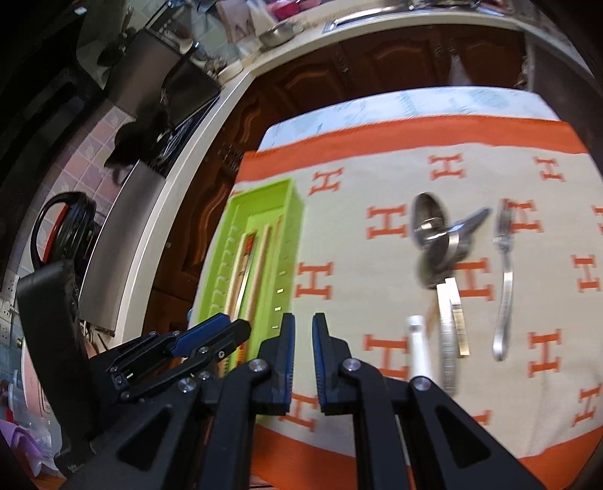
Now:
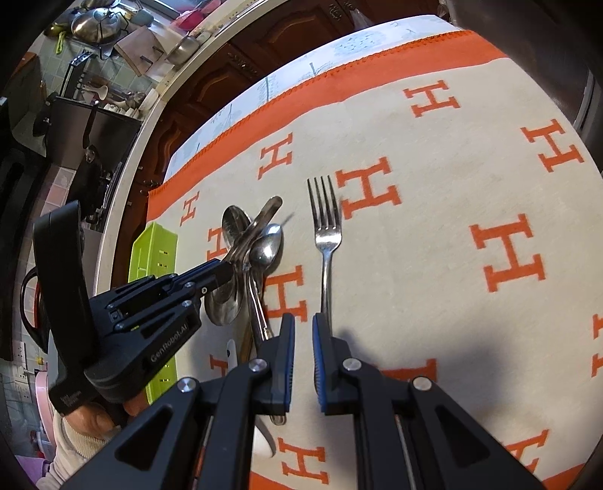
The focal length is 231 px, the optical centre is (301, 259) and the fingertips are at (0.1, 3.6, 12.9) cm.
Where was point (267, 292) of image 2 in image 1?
[457, 274]
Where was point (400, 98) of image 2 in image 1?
[532, 162]
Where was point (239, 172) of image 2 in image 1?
[407, 166]
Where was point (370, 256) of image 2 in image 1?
[528, 261]
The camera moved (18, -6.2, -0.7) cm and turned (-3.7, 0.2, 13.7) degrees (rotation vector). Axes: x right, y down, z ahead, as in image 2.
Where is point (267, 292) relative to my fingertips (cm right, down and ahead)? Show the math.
Same point in image 1: (457, 274)
Lens distortion: too large to triangulate
Depth ~ 19.8 cm
Right of the camera = (x - centre x) * depth / focal length = (267 - 301) * 19.8 / 231 = -2.9 cm
Down from the camera = (y - centre y) * depth / focal length = (292 - 259) * 19.8 / 231 = 2.8 cm
Offset = (right, down, depth) - fingertips = (-2.9, 2.8, 19.8) - (0.1, 3.6, 12.9) = (-3.0, -0.8, 6.9) cm
Is that point where the fingertips would close? no
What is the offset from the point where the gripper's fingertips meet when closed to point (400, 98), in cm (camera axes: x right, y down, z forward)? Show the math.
Same point in image 1: (532, 162)
Lens distortion: too large to triangulate
Depth ~ 16.4 cm
Right of the camera ~ 9.3 cm
Down from the camera ~ -15.2 cm
Offset = (right, down, depth) - fingertips = (9.3, -15.2, 16.4) - (0.1, 3.6, 12.9) = (9.2, -18.8, 3.5) cm
Is that point where the fingertips would close? no
